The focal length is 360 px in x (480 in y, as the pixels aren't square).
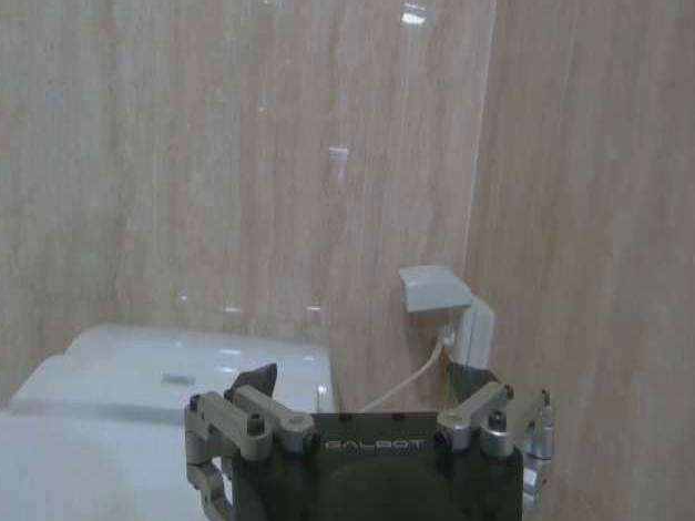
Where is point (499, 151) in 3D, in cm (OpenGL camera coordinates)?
(27.5, 14.9, -65.0)

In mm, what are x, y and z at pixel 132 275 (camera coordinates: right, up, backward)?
(-427, -22, -713)

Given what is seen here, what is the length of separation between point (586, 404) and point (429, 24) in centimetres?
56.4

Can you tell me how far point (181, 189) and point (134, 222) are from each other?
4.10 inches

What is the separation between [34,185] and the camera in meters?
0.685

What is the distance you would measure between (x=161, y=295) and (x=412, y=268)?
0.502m

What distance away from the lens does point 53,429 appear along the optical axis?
40.9 centimetres

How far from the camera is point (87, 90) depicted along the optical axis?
2.209 feet

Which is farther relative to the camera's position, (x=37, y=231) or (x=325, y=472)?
(x=37, y=231)

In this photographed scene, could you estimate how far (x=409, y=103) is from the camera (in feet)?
2.336

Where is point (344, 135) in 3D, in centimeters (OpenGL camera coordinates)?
(-0.7, 18.4, -71.0)

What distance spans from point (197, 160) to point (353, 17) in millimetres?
362

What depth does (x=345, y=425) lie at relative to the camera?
0.482 feet

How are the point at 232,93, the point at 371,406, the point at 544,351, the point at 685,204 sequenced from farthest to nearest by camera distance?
the point at 371,406 > the point at 232,93 > the point at 544,351 > the point at 685,204

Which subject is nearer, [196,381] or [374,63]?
[196,381]

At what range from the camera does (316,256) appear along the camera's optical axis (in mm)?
734

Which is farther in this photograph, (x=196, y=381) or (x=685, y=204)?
(x=196, y=381)

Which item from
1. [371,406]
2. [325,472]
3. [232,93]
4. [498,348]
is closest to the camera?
[325,472]

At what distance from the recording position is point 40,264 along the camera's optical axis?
699mm

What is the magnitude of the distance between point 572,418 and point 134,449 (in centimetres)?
51.1

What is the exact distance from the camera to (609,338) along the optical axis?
0.383 m

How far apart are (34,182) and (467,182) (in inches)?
33.12

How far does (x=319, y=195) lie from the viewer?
72.0cm
